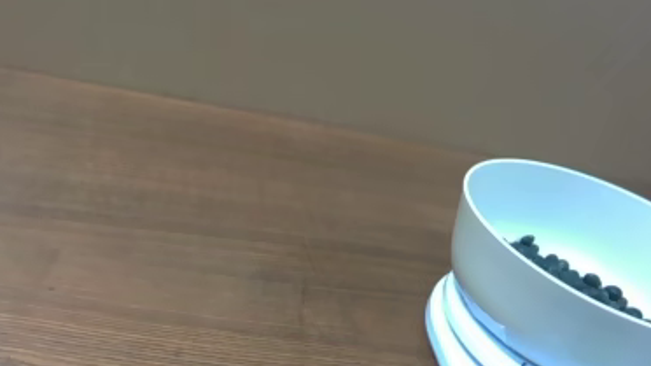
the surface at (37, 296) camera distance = 0.310m
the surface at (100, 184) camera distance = 0.424m
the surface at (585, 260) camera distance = 0.425m
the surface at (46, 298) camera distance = 0.312m
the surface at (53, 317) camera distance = 0.301m
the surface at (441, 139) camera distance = 0.674m
